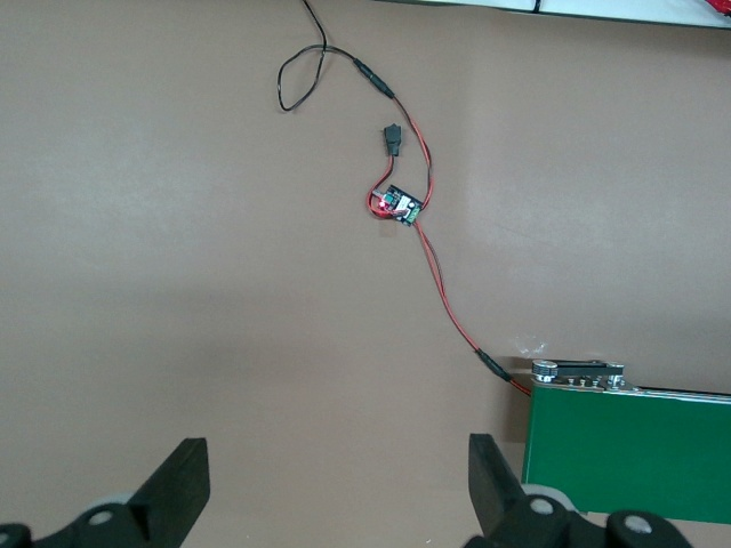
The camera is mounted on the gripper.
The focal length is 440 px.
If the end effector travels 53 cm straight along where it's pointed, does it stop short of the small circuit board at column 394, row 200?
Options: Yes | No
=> No
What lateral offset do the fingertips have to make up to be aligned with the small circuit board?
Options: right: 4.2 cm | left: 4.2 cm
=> right: 4.2 cm
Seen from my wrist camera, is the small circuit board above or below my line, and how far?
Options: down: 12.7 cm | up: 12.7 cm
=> up: 12.7 cm
